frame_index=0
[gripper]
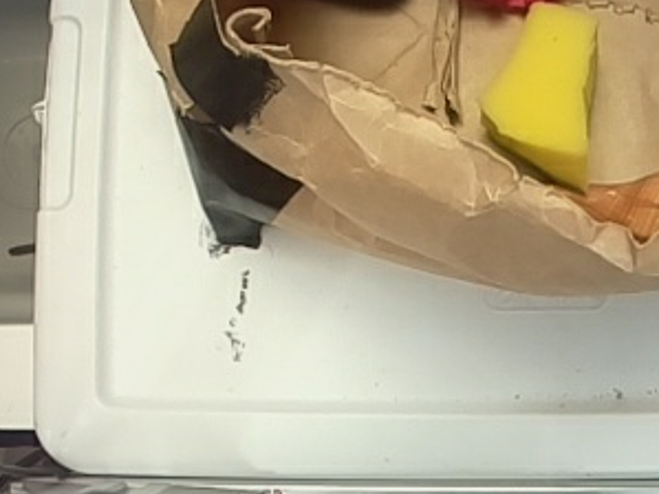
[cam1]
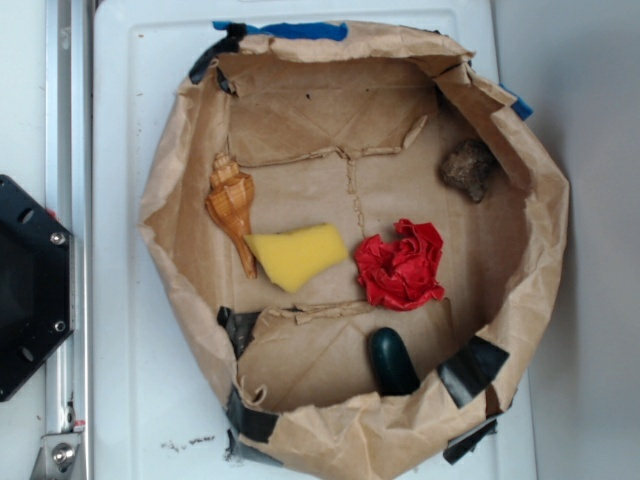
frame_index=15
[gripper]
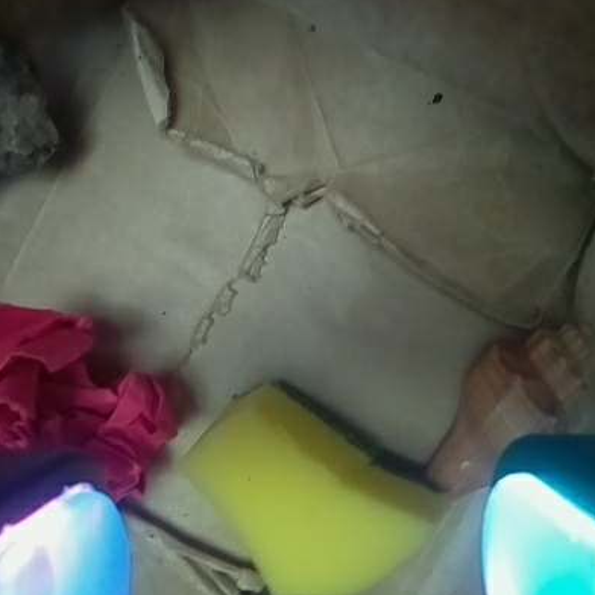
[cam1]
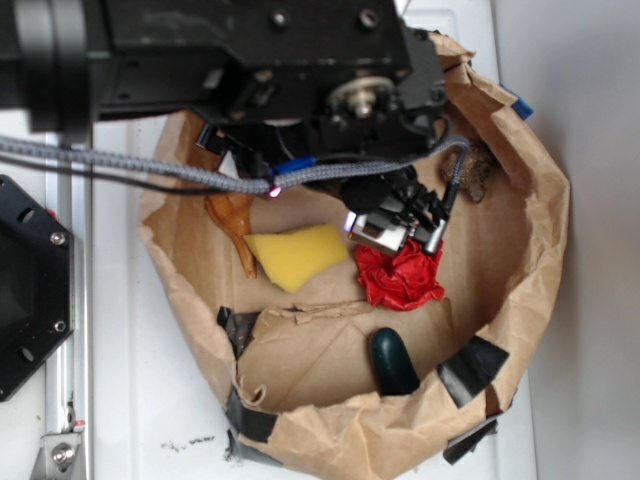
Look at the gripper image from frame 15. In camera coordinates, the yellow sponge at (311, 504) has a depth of 4.7 inches.
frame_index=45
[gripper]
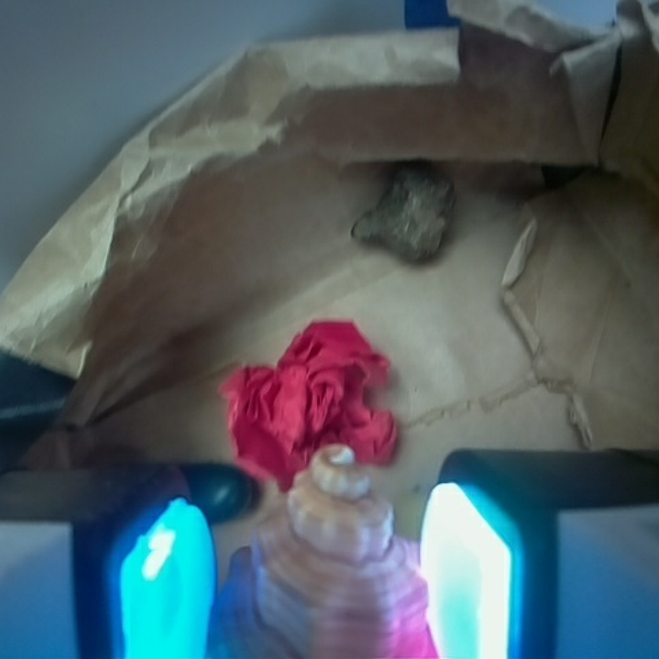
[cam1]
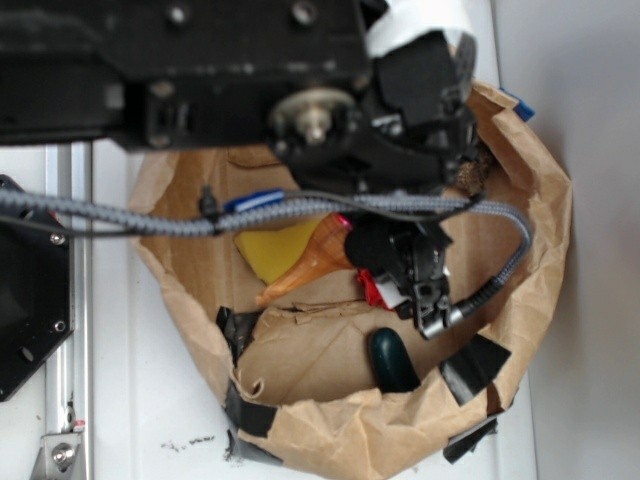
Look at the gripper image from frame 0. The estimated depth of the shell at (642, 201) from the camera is 10.5 inches.
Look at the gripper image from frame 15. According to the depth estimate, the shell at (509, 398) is 5.1 inches from the camera.
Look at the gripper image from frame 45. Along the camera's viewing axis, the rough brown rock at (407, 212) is 6.8 inches out.
